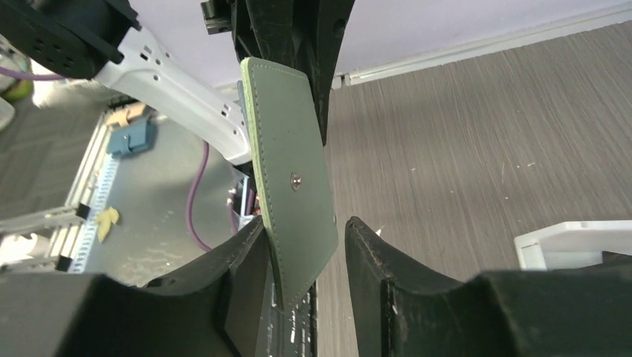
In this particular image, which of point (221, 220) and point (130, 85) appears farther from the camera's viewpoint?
point (221, 220)

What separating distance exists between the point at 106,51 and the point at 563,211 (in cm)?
56.8

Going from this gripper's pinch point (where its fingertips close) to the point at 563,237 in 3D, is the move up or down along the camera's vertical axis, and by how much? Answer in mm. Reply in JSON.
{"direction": "down", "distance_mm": 45}

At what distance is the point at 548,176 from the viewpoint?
454 millimetres

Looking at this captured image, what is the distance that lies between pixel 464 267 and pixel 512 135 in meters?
0.227

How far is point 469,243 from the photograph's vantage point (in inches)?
17.45

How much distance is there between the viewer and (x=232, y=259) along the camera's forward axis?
0.297 ft

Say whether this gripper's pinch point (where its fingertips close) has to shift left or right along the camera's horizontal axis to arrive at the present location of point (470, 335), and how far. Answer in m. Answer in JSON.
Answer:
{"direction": "right", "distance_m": 0.022}

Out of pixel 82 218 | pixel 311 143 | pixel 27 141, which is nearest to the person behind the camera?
pixel 311 143

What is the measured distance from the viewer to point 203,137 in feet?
1.362

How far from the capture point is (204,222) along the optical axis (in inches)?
23.39

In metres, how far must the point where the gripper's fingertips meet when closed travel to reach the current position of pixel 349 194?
0.391

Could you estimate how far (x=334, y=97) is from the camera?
2.138 ft

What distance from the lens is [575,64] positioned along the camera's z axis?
52.5 cm

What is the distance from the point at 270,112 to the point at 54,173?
8.846ft

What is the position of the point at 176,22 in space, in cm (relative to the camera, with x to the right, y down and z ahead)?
(-26.8, -31.7, 63.2)

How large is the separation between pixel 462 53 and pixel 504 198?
0.320 metres

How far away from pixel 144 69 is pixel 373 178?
0.361 meters

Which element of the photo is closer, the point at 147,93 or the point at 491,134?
the point at 147,93

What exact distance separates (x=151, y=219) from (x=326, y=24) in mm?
596

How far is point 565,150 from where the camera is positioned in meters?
0.464

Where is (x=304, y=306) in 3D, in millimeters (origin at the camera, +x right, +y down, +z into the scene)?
(-11, 181, 470)

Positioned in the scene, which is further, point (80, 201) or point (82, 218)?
point (80, 201)

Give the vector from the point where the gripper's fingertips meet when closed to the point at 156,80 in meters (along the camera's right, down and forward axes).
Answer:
(-0.165, -0.128, 0.197)

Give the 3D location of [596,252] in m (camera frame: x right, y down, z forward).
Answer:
(0.347, 0.086, 0.389)

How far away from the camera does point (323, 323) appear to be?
450 millimetres

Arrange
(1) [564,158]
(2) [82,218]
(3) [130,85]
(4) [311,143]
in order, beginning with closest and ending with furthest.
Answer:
(4) [311,143] < (3) [130,85] < (1) [564,158] < (2) [82,218]
